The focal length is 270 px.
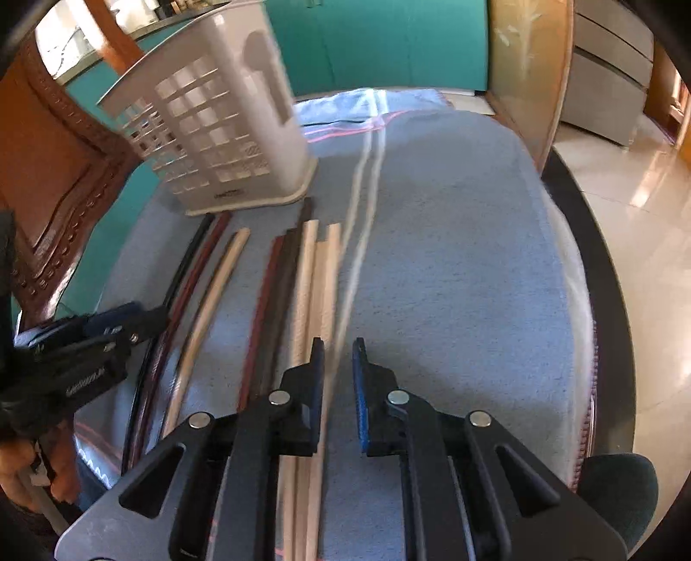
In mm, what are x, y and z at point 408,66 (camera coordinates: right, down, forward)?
(356, -1143, 1043)

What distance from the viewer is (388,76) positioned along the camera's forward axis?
3.692ft

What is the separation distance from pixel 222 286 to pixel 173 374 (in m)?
0.074

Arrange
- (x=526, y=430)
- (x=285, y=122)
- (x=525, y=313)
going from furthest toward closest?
(x=285, y=122), (x=525, y=313), (x=526, y=430)

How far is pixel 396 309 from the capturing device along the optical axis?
0.142m

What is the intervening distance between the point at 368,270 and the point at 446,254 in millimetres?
48

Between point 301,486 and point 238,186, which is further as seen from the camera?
point 238,186

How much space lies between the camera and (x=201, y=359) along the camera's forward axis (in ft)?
0.498

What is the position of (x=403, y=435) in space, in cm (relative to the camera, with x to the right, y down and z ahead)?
(1.9, 4.7, 6.8)

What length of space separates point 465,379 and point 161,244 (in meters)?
0.280

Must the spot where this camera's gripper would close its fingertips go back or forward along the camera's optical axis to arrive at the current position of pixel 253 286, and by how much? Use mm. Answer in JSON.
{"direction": "forward", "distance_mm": 43}

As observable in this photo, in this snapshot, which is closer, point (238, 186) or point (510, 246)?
point (510, 246)

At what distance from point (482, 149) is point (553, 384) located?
0.563ft

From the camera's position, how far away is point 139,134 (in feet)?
0.472

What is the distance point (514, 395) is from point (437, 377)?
0.042m

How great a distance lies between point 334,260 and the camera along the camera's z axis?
16.7 cm

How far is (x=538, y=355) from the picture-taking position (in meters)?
0.106

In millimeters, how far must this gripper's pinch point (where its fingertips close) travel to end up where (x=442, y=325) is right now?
53

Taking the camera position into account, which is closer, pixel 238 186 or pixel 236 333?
pixel 236 333

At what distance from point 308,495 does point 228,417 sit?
2.83 inches

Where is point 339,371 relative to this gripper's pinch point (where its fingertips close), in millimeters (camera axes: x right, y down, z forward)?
(-2, 11, 3)

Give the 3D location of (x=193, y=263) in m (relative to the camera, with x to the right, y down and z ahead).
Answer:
(-0.125, -0.014, 0.199)

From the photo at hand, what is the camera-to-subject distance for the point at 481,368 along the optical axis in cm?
11.4

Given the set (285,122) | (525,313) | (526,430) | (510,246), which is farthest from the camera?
(285,122)

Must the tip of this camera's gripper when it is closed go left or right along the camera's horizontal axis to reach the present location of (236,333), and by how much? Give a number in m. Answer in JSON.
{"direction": "left", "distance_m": 0.068}

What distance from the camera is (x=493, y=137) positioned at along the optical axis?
0.548 ft

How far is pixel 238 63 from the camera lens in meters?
0.106
